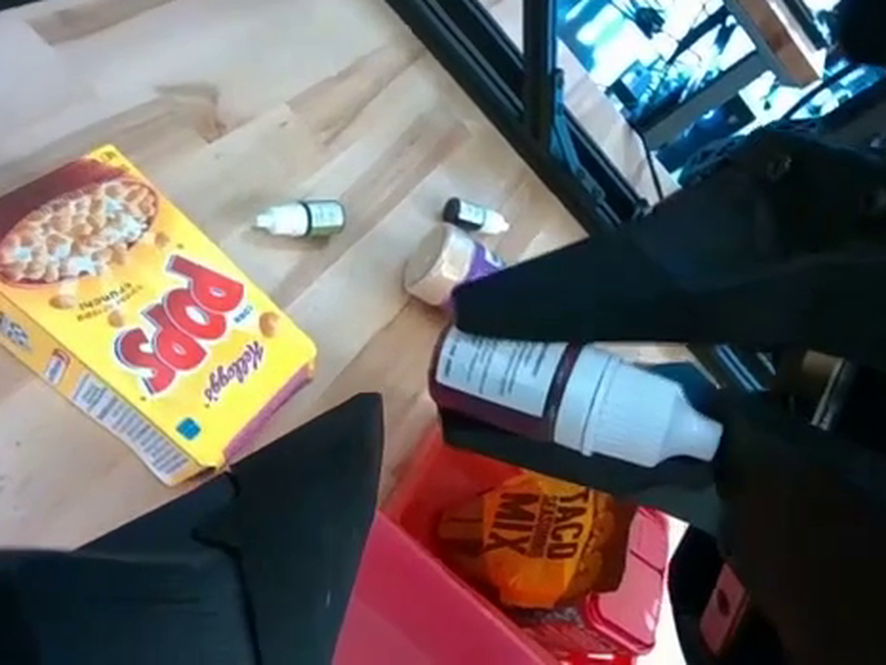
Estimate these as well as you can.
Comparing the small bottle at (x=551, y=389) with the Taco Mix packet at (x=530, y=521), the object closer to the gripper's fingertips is the small bottle.
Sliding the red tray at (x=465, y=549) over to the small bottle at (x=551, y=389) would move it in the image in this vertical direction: up.
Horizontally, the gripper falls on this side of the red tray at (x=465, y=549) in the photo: right
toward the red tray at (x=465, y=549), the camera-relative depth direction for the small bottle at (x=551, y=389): farther
